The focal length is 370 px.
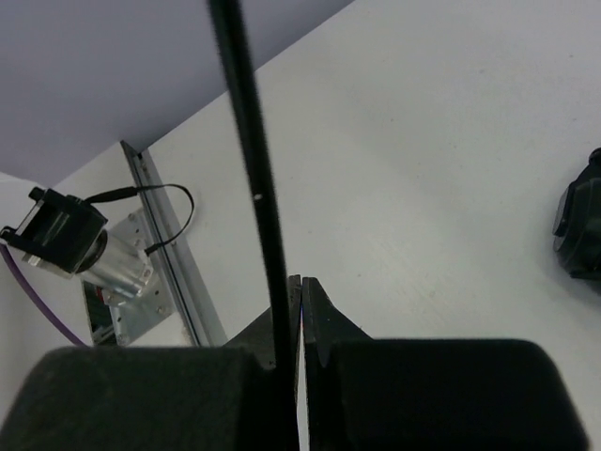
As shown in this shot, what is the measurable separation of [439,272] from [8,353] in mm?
592

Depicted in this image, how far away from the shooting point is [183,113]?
69.6 centimetres

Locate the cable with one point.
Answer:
(249, 141)

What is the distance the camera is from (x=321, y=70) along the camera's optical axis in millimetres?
594

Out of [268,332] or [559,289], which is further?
[559,289]

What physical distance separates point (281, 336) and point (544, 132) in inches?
17.47

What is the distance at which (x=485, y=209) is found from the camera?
38.9 cm

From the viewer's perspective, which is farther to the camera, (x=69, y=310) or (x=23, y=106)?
(x=23, y=106)

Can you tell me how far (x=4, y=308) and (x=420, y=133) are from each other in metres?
0.669

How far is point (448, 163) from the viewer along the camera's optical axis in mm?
431

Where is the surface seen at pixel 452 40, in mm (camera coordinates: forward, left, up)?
(527, -212, 270)

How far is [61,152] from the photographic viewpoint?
64.2 cm

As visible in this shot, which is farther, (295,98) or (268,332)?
(295,98)

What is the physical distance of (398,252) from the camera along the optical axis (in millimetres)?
400

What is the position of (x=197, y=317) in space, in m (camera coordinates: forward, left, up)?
(0.447, 0.130, -0.108)

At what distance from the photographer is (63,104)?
592mm

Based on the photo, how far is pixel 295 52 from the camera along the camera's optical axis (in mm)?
644

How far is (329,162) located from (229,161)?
0.163m
